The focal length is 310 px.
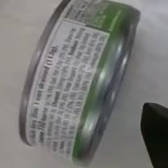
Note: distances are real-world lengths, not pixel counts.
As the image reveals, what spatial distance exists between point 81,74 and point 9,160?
125 mm

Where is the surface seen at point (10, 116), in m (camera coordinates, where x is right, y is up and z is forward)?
(-0.055, -0.024, 0.226)

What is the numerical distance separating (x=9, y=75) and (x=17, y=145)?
0.168ft

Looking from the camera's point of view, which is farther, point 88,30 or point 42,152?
point 42,152

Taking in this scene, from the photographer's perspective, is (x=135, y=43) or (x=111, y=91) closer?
(x=111, y=91)

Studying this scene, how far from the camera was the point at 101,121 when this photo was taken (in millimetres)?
143

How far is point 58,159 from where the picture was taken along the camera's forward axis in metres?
0.219

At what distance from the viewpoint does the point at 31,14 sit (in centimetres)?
21.8

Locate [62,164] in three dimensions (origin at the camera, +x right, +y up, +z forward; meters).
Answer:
(-0.016, -0.055, 0.219)

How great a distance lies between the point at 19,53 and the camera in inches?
8.72

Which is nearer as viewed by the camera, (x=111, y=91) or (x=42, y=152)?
(x=111, y=91)

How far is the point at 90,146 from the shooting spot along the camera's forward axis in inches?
5.61

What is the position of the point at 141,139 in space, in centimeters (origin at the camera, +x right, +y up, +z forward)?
(3.5, -3.5, 20.7)

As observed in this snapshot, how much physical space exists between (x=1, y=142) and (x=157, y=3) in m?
0.145

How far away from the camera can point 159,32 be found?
20.1cm

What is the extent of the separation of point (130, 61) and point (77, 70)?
3.14 inches

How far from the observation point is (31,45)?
21.9 cm

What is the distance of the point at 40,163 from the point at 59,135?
90 mm

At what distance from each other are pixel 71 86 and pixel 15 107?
0.103 m

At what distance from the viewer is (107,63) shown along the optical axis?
0.435 ft

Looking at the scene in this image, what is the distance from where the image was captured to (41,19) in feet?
0.711
